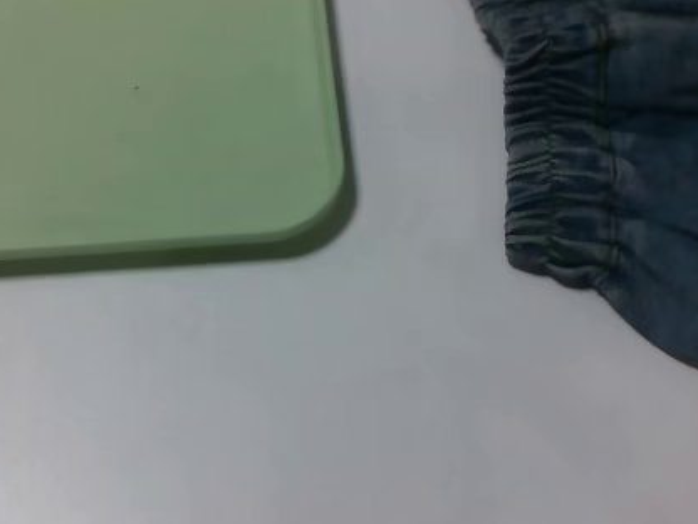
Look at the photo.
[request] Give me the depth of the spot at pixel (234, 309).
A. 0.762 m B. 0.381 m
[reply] B.
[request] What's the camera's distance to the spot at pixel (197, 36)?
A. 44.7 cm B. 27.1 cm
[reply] A.
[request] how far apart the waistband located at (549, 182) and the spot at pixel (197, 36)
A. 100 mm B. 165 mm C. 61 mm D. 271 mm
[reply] B.
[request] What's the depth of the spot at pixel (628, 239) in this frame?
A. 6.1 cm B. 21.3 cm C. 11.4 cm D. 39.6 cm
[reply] D.
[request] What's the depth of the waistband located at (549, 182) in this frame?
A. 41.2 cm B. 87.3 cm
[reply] A.
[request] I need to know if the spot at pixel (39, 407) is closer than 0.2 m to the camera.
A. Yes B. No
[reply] B.
